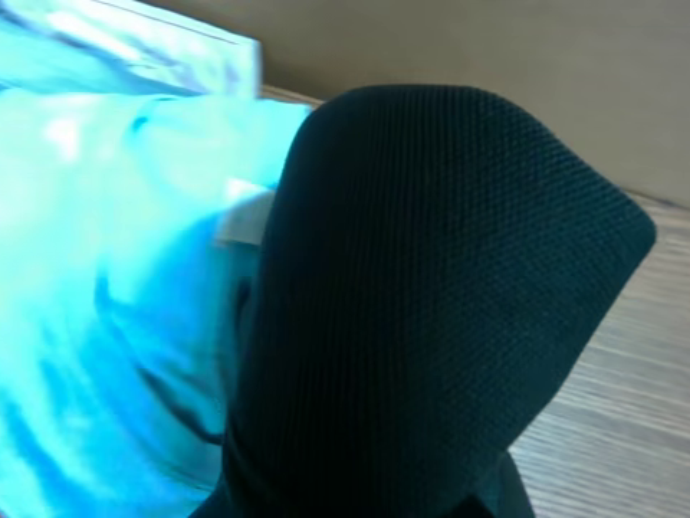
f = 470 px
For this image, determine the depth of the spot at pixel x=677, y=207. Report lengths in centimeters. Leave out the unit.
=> 35.5
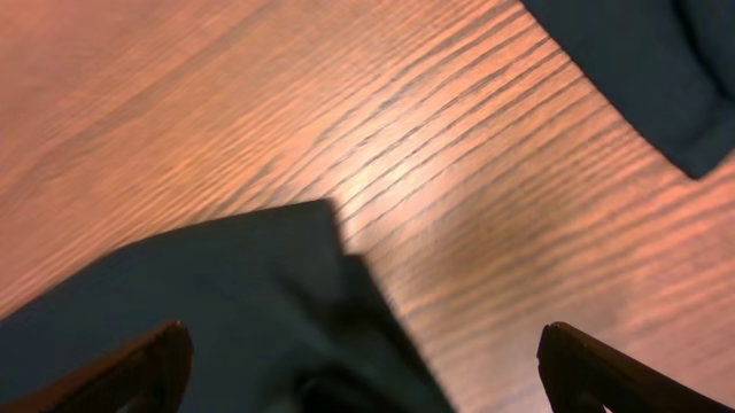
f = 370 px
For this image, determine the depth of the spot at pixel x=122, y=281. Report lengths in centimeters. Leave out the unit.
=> 25.9
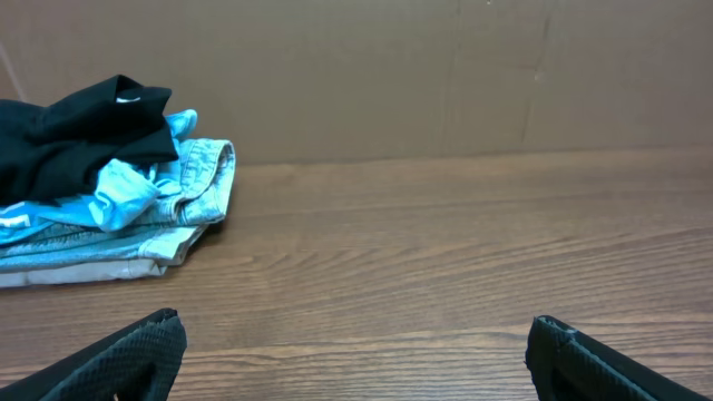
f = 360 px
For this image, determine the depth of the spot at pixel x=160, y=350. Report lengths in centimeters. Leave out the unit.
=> 8.4
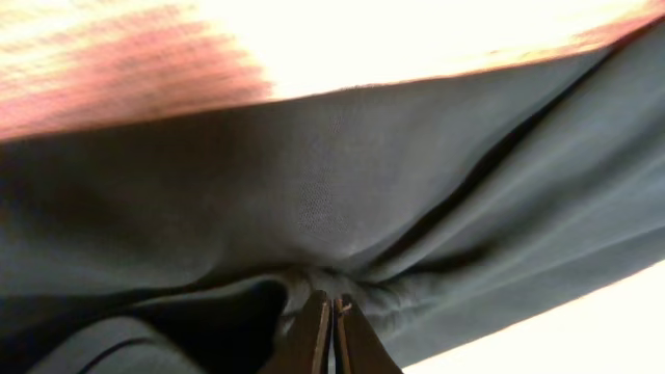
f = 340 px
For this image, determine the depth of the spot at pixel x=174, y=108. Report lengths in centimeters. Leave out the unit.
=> 12.7
